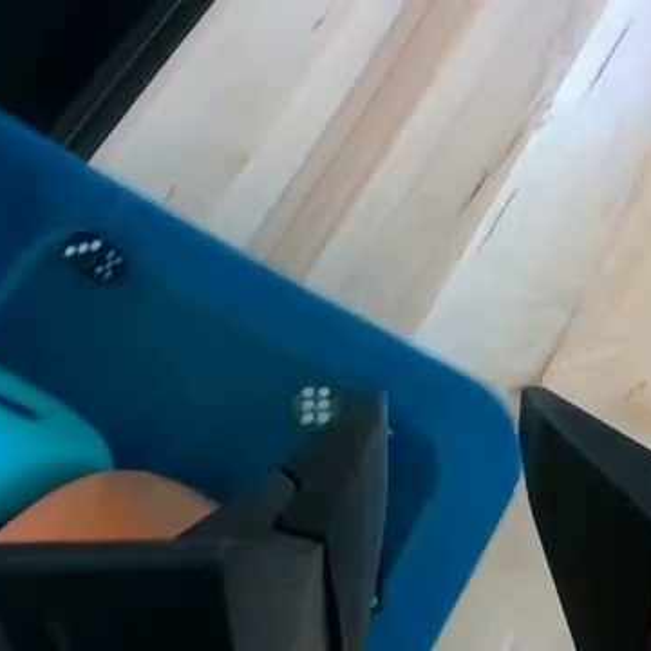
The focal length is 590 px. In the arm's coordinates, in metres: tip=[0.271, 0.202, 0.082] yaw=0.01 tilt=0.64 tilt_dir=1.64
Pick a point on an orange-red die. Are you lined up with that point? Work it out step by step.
Orange-red die: pixel (105, 507)
Going straight down, the gripper lands at: (458, 438)
Offset right in the image ~ -0.076 m
Offset up in the image ~ -0.016 m
Image right, in the arm's axes = (cos(yaw), sin(yaw)) = (cos(0.01), sin(0.01)) = (1.000, 0.010)
Image up, in the arm's axes = (-sin(yaw), cos(yaw)) = (-0.010, 1.000)
Move = offset right * image right + offset up * image up = -0.076 * (1.000, 0.010) + (-0.016) * (-0.010, 1.000) = (-0.076, -0.017) m
New position = tip + move = (0.271, 0.202) + (-0.076, -0.017) = (0.195, 0.185) m
Length of the move = sqrt((-0.076)**2 + (-0.017)**2) = 0.078 m
Lined up (within 0.02 m)? 0.078 >= 0.02, so no
